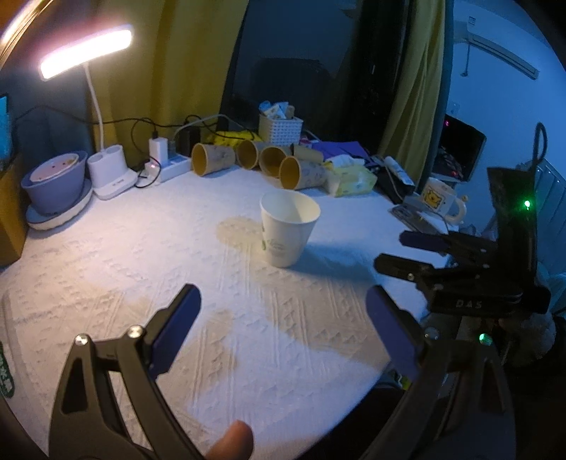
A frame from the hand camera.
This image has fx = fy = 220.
How far is it from the white paper cup at pixel x=288, y=230 over to the point at x=271, y=159?
Answer: Straight-line distance, the white paper cup at pixel x=288, y=230 to the point at x=271, y=159: 307 millimetres.
How far is it from the white textured tablecloth at pixel x=142, y=269 over to the point at x=261, y=340?
Answer: Straight-line distance, the white textured tablecloth at pixel x=142, y=269 to the point at x=261, y=340: 174 millimetres.
How far is it from the point at x=282, y=88 over to the point at x=271, y=172?
Answer: Straight-line distance, the point at x=282, y=88 to the point at x=271, y=172: 433 millimetres.
How far is it from the point at x=397, y=217 over to the mug at pixel x=440, y=203?
Answer: Straight-line distance, the point at x=397, y=217 to the mug at pixel x=440, y=203: 163 millimetres.
How far is it from the point at x=454, y=174 over to the point at x=223, y=394?
Answer: Straight-line distance, the point at x=454, y=174 to the point at x=223, y=394: 1805 millimetres.
Checking: how far is the white textured tablecloth at pixel x=142, y=269 from my camera right now?
Answer: The picture puts the white textured tablecloth at pixel x=142, y=269 at a depth of 233 millimetres.
